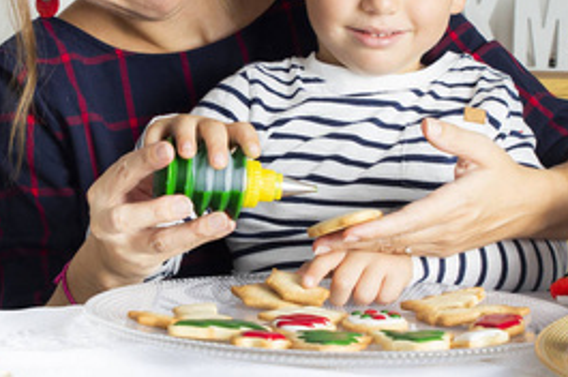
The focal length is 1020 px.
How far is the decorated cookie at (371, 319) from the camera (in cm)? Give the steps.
Endpoints: (341, 323), (405, 318)
Physical size: about 5.0 cm
Size in the image = sqrt((405 - 341)^2 + (323 - 318)^2) = 64 px
Distance = focal length * physical size / size in the image = 1020 * 5.0 / 64 = 79.7 cm
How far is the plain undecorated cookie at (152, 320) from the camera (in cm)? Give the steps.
Endpoints: (127, 314), (174, 323)
Physical size: about 3.6 cm
Size in the image = sqrt((174 - 127)^2 + (323 - 314)^2) = 48 px
Distance = focal length * physical size / size in the image = 1020 * 3.6 / 48 = 76.5 cm
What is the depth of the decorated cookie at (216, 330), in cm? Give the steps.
Endpoints: (166, 331), (266, 329)
Physical size: about 7.2 cm
Size in the image = sqrt((266 - 166)^2 + (331 - 329)^2) = 100 px
Distance = focal length * physical size / size in the image = 1020 * 7.2 / 100 = 73.4 cm
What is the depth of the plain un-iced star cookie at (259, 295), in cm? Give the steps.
Endpoints: (231, 290), (295, 306)
Physical size: about 5.7 cm
Size in the image = sqrt((295 - 231)^2 + (306 - 290)^2) = 66 px
Distance = focal length * physical size / size in the image = 1020 * 5.7 / 66 = 88.1 cm
